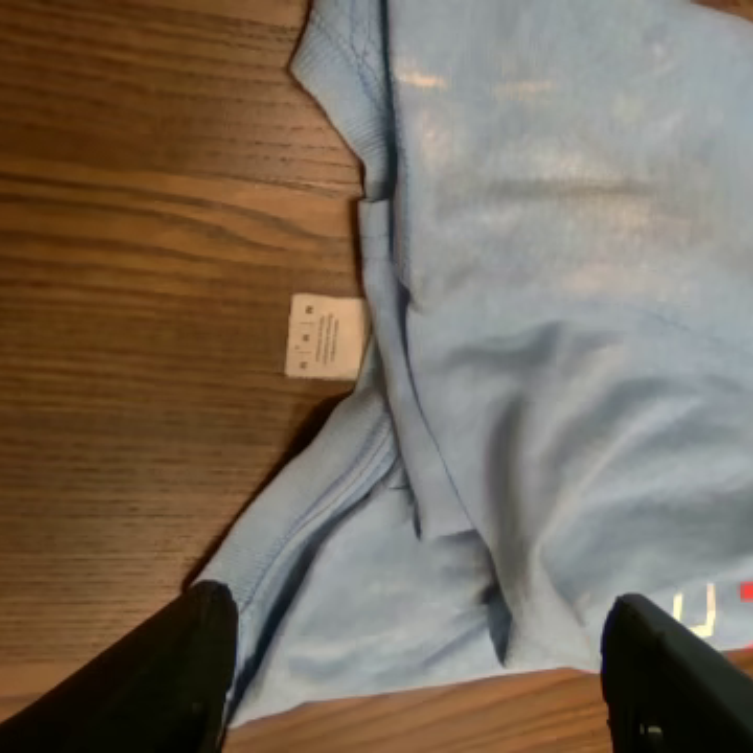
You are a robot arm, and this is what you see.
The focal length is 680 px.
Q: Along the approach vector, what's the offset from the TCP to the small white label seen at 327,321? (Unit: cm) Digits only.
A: 12.1
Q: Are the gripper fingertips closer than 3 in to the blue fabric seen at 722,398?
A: No
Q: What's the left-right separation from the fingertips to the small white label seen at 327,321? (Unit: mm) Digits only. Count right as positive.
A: -29
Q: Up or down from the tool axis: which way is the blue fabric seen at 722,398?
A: down
